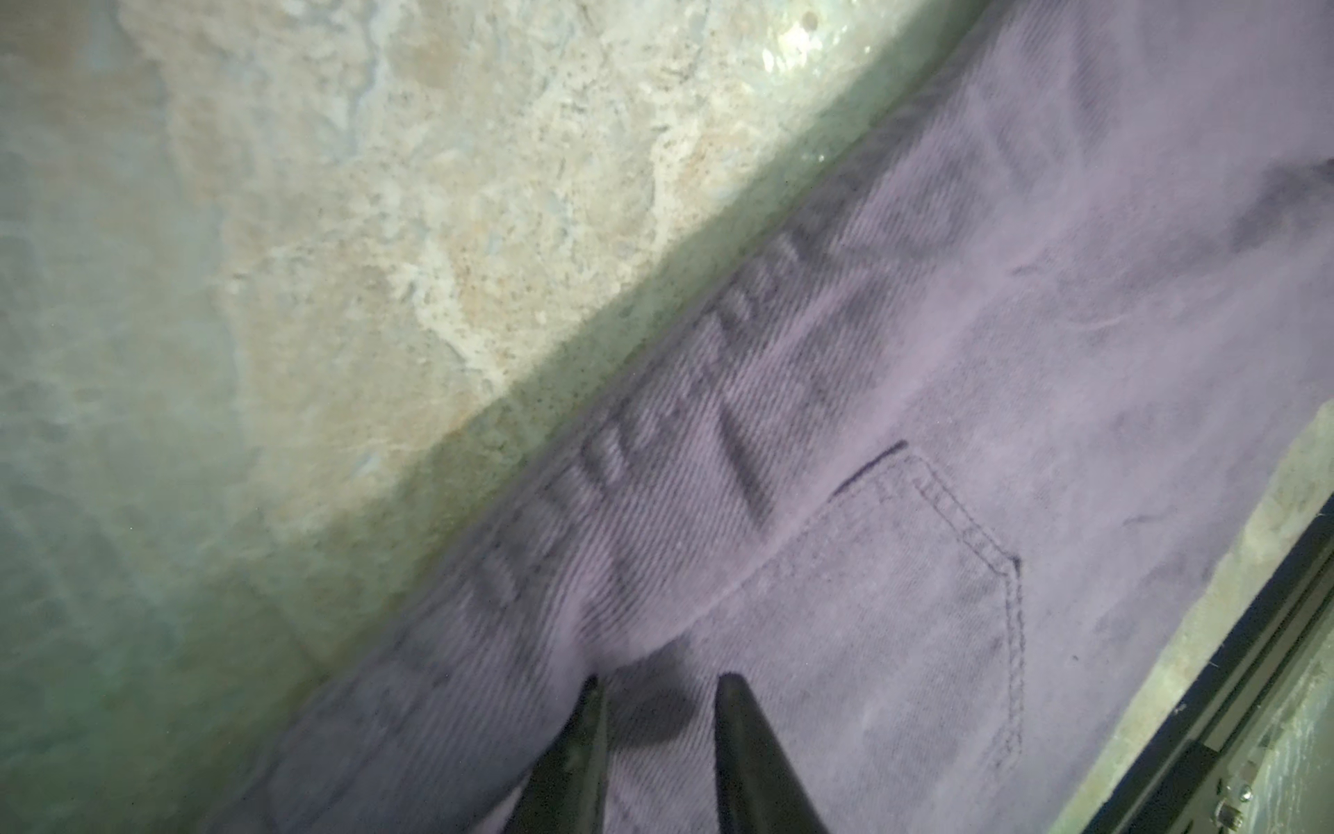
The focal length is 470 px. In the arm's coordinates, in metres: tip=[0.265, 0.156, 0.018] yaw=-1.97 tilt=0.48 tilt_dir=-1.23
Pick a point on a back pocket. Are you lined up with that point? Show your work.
Back pocket: pixel (873, 632)
Going straight down, the gripper lands at: (655, 676)
Offset right in the image ≈ 0.058 m
Offset up in the image ≈ -0.003 m
Image right, in the arm's axes = (cos(yaw), sin(yaw)) = (cos(-1.97), sin(-1.97)) = (-0.389, -0.921)
Image up, in the arm's axes = (-sin(yaw), cos(yaw)) = (0.921, -0.389)
Move = offset right × image right + offset up × image up = 0.058 × (-0.389, -0.921) + (-0.003) × (0.921, -0.389) = (-0.025, -0.052) m
Goal = tip + move = (0.265, 0.156) + (-0.025, -0.052) = (0.240, 0.104) m
Distance to move = √((-0.025)² + (-0.052)²) = 0.058 m
Lined up (within 0.02 m)? 0.058 ≥ 0.02, so no
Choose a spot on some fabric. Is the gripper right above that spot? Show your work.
Fabric: pixel (910, 493)
Going straight down, the gripper lands at: (655, 676)
Offset right in the image ≈ 0.065 m
Offset up in the image ≈ 0.031 m
Image right, in the arm's axes = (cos(yaw), sin(yaw)) = (cos(-1.97), sin(-1.97)) = (-0.389, -0.921)
Image up, in the arm's axes = (-sin(yaw), cos(yaw)) = (0.921, -0.389)
Move = offset right × image right + offset up × image up = 0.065 × (-0.389, -0.921) + 0.031 × (0.921, -0.389) = (0.003, -0.072) m
Goal = tip + move = (0.265, 0.156) + (0.003, -0.072) = (0.268, 0.084) m
Distance to move = √(0.003² + (-0.072)²) = 0.072 m
Lined up (within 0.02 m)? 0.072 ≥ 0.02, so no
